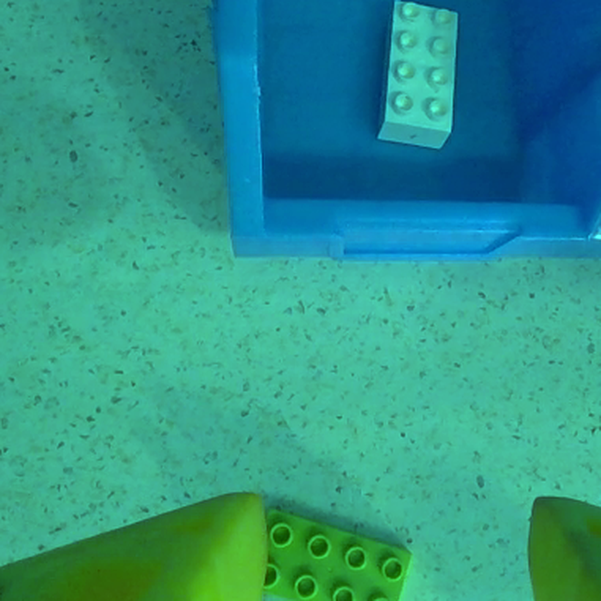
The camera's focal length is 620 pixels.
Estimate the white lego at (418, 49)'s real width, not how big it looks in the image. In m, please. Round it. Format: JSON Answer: {"value_m": 0.03}
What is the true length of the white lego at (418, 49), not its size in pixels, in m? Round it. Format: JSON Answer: {"value_m": 0.07}
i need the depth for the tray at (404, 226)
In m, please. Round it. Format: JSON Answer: {"value_m": 0.24}
